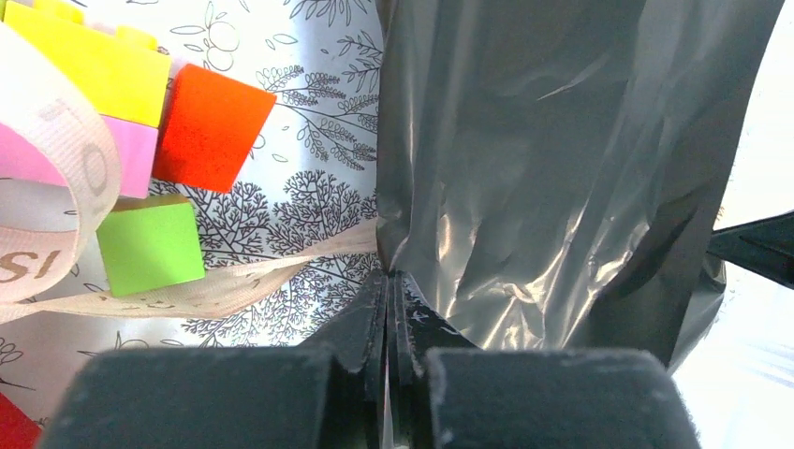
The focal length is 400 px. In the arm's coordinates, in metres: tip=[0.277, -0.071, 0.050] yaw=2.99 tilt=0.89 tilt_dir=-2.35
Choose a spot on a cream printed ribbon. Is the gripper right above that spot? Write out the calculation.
Cream printed ribbon: at (48, 112)
Going straight down, the gripper lands at: (343, 256)
Offset right in the picture ≈ -0.090 m
Offset up in the picture ≈ 0.055 m
Picture right, in the arm's axes = (cos(yaw), sin(yaw)) = (cos(2.99), sin(2.99)) = (-0.989, 0.151)
Picture up, in the arm's axes = (-sin(yaw), cos(yaw)) = (-0.151, -0.989)
Move = offset right × picture right + offset up × picture up = -0.090 × (-0.989, 0.151) + 0.055 × (-0.151, -0.989) = (0.081, -0.068) m
New position = tip + move = (0.277, -0.071) + (0.081, -0.068) = (0.358, -0.139) m
Length of the move = √(0.081² + (-0.068)²) = 0.106 m
Lined up (within 0.02 m)? 0.106 ≥ 0.02, so no
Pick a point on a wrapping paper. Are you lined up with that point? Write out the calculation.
Wrapping paper: at (299, 47)
Going straight down, the gripper lands at: (343, 256)
Offset right in the picture ≈ -0.017 m
Offset up in the picture ≈ 0.086 m
Picture right, in the arm's axes = (cos(yaw), sin(yaw)) = (cos(2.99), sin(2.99)) = (-0.989, 0.151)
Picture up, in the arm's axes = (-sin(yaw), cos(yaw)) = (-0.151, -0.989)
Move = offset right × picture right + offset up × picture up = -0.017 × (-0.989, 0.151) + 0.086 × (-0.151, -0.989) = (0.004, -0.088) m
New position = tip + move = (0.277, -0.071) + (0.004, -0.088) = (0.281, -0.159) m
Length of the move = √(0.004² + (-0.088)²) = 0.088 m
Lined up (within 0.02 m)? 0.088 ≥ 0.02, so no
